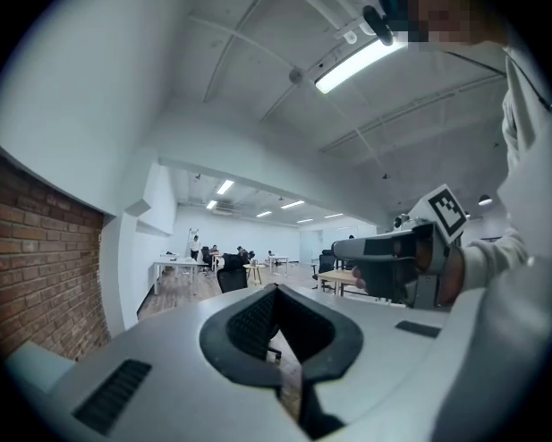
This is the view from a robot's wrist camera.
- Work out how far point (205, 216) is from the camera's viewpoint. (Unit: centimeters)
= 591.0
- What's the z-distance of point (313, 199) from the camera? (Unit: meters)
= 2.569
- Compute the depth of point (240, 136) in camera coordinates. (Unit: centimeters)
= 170.7
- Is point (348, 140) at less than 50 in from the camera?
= nope
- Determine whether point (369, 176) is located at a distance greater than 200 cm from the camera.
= yep
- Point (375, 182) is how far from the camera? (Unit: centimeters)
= 390.8
